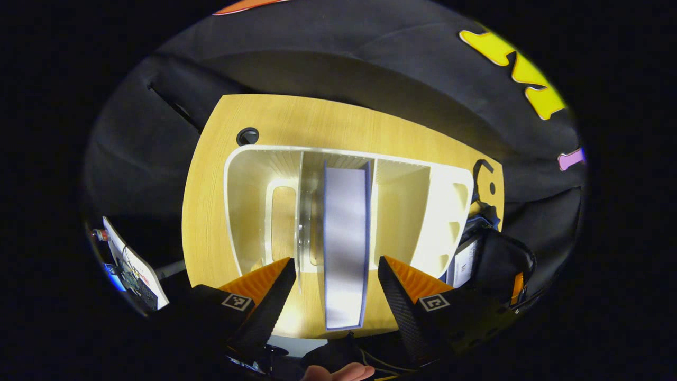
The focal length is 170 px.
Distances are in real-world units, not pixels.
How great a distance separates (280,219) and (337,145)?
8.67 inches

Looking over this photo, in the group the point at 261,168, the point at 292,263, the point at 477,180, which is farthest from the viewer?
the point at 477,180

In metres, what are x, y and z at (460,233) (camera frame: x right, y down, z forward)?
(0.207, 0.078, 0.221)

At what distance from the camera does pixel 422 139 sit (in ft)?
1.344

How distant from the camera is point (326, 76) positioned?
0.883 ft

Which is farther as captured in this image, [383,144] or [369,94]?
[383,144]

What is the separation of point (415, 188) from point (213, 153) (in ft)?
1.410

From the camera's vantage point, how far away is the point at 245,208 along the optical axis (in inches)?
8.34

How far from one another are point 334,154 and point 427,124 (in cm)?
39.5

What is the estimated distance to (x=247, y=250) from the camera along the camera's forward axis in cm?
21.1

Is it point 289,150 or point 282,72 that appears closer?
point 289,150

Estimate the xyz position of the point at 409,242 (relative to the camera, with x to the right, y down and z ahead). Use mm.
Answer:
(109, 87, 231)

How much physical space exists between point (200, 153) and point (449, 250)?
577mm

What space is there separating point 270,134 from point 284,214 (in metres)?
0.207

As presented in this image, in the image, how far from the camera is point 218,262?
283mm

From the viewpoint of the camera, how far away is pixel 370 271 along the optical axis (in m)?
0.342

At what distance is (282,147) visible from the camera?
15.5 cm

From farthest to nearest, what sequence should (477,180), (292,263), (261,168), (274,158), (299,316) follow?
(477,180), (299,316), (261,168), (274,158), (292,263)

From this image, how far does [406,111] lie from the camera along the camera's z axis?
0.360 metres

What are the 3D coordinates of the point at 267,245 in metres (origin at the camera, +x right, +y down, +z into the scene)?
(-0.144, 0.124, 0.307)

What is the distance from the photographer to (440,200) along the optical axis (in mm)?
206

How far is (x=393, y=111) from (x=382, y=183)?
0.235m
